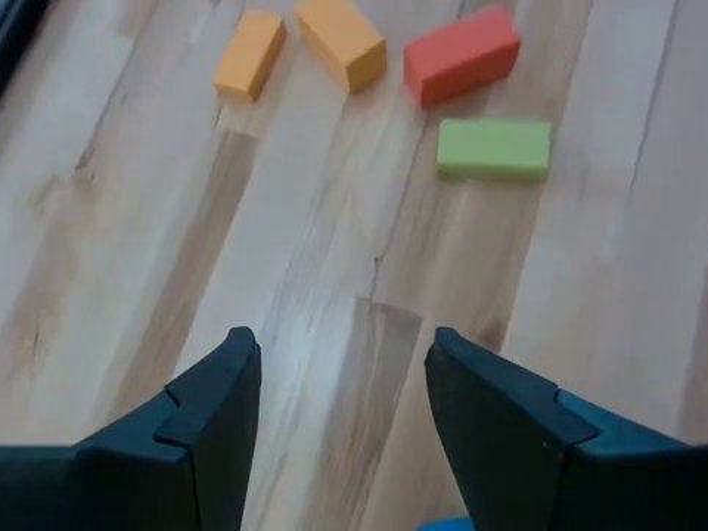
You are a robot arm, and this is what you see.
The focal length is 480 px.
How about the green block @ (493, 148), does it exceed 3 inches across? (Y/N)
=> N.
